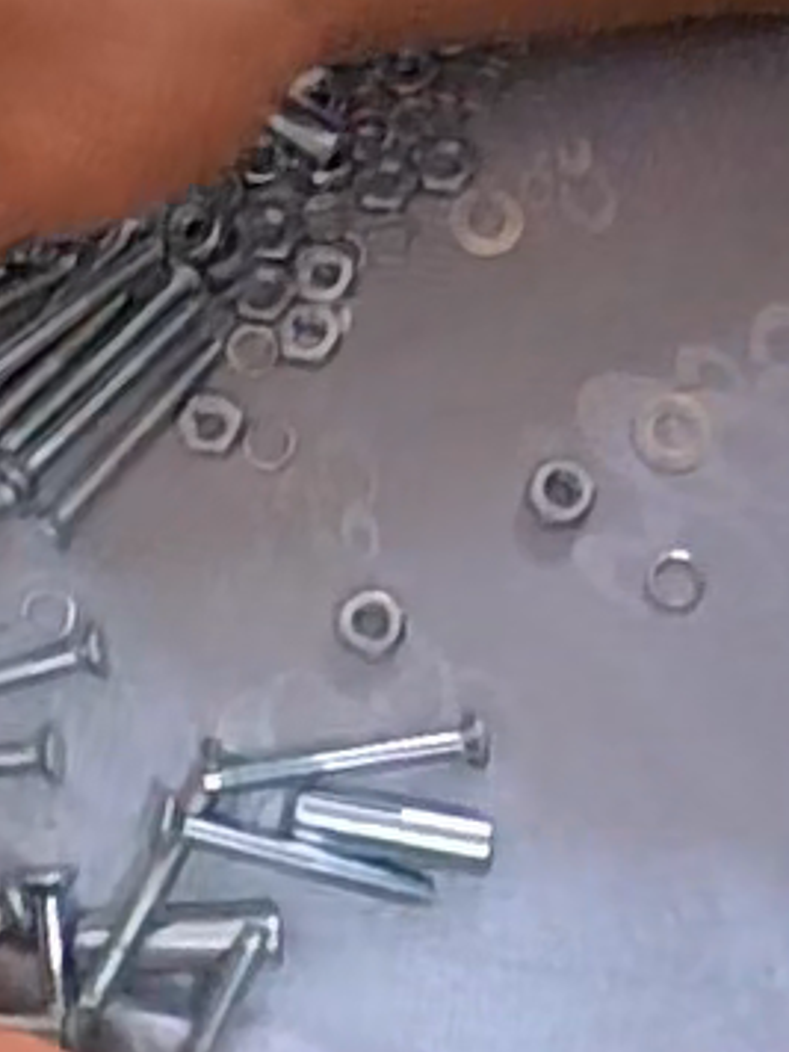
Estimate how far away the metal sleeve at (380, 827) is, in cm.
32.7
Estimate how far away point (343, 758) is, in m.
0.325
